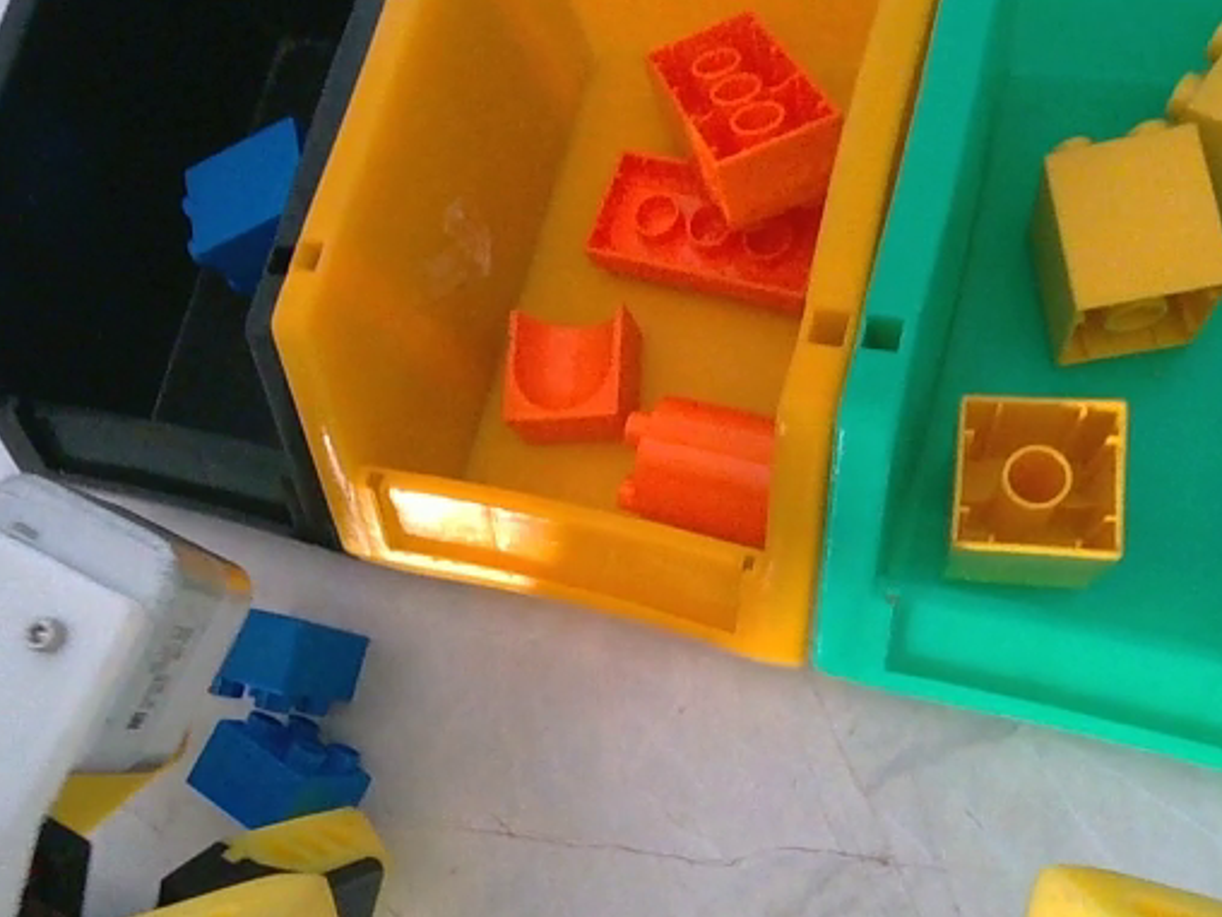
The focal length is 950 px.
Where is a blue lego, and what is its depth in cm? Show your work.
Pixel: (241, 200)
Edge pixels: (209, 266), (256, 130)
Size in the image = √((256 − 209)² + (266 − 130)²) = 144 px
Real size ≈ 4.2 cm
Depth = focal length × real size ÷ size in the image = 950 × 4.2 ÷ 144 = 27.7 cm
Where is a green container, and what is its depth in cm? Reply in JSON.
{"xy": [1059, 658], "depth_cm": 18.2}
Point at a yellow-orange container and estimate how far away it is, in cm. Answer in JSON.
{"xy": [602, 561], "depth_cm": 21.2}
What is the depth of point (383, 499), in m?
0.223
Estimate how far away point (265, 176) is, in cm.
27.0
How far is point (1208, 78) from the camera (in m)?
0.203
